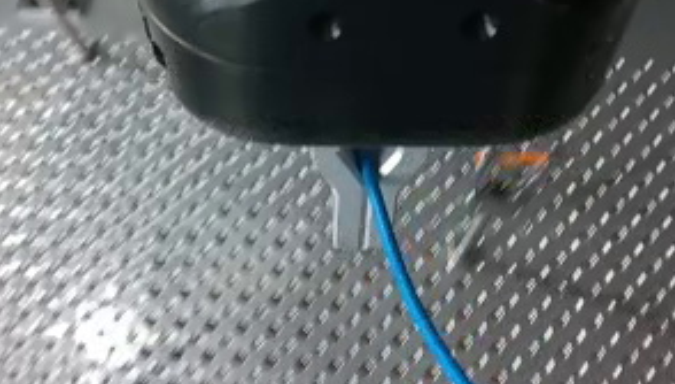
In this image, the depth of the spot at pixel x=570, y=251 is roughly 45.9 cm.
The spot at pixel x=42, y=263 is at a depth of 45.9 cm.
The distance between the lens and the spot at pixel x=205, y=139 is 49.0 cm.
